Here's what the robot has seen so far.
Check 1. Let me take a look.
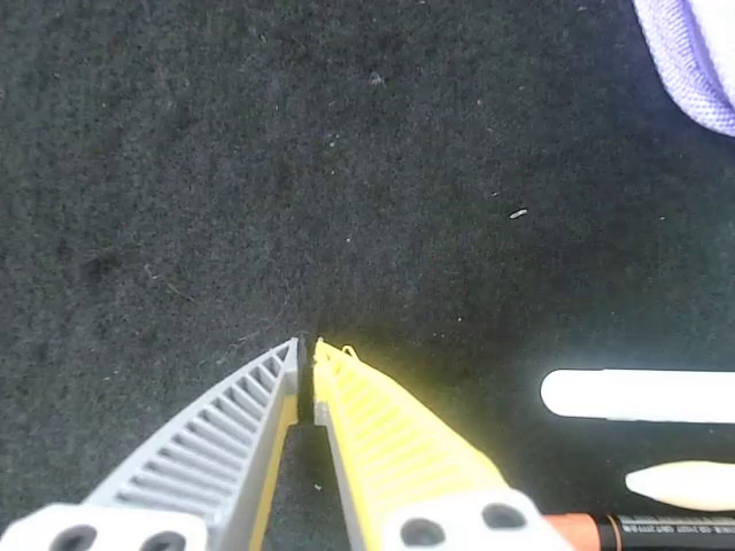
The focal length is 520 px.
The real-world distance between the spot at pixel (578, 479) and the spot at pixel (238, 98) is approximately 13.4 centimeters.
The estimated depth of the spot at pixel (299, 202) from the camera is 14.0 centimeters.
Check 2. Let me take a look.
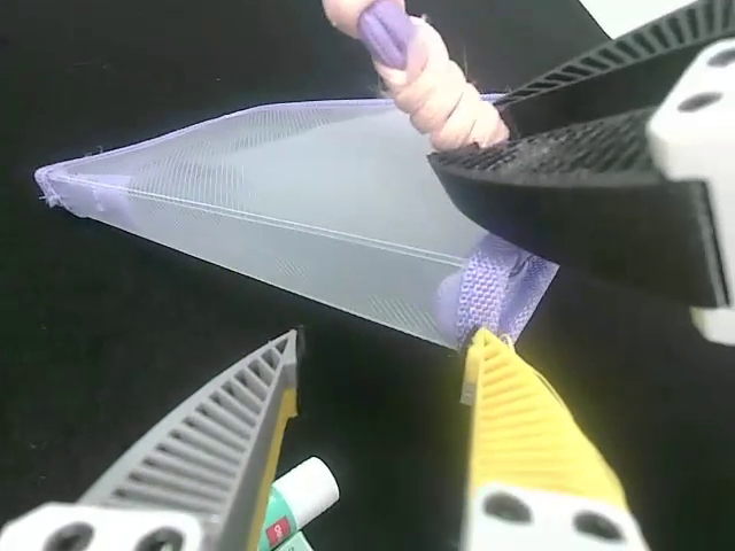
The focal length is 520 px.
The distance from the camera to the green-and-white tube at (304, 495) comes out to 20.9 centimeters.
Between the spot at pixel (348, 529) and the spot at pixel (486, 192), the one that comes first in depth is the spot at pixel (486, 192).
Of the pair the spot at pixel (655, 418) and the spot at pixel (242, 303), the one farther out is the spot at pixel (655, 418).
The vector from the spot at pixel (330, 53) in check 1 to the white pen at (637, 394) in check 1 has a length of 12.0 centimeters.
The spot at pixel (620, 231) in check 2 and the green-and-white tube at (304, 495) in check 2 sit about 17.3 centimeters from each other.
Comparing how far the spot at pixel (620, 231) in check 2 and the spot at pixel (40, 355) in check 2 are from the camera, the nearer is the spot at pixel (620, 231) in check 2.
